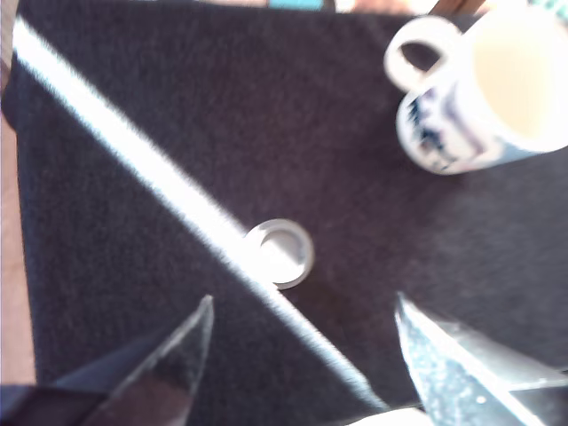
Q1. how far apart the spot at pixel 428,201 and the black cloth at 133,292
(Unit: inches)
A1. around 7.8 inches

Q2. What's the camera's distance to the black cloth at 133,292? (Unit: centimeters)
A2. around 22.6 centimeters

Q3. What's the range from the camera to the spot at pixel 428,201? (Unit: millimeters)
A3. around 281 millimeters

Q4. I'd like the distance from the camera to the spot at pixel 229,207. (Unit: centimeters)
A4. around 24.5 centimeters

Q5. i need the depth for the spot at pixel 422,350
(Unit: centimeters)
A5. around 10.9 centimeters

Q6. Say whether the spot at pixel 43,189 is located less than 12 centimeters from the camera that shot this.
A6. no

